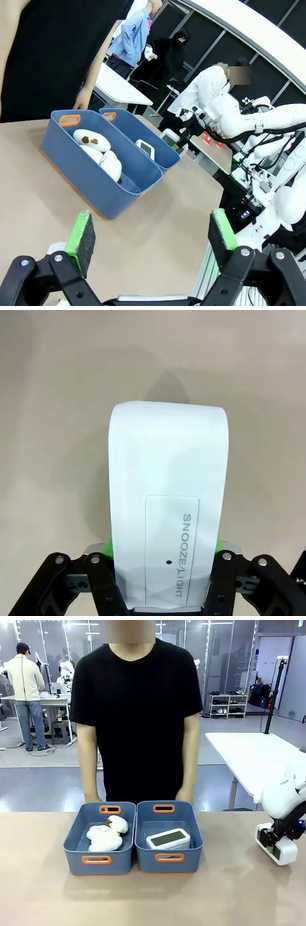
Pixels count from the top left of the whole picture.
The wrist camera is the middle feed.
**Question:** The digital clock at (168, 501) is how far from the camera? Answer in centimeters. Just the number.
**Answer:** 9.1

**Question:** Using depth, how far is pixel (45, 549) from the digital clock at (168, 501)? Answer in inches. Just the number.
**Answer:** 6.0

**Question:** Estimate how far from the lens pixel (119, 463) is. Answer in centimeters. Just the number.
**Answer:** 8.9

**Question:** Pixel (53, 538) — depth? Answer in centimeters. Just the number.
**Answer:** 18.1

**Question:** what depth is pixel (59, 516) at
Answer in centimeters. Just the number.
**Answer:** 17.7

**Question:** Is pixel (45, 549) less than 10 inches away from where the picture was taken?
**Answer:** Yes.

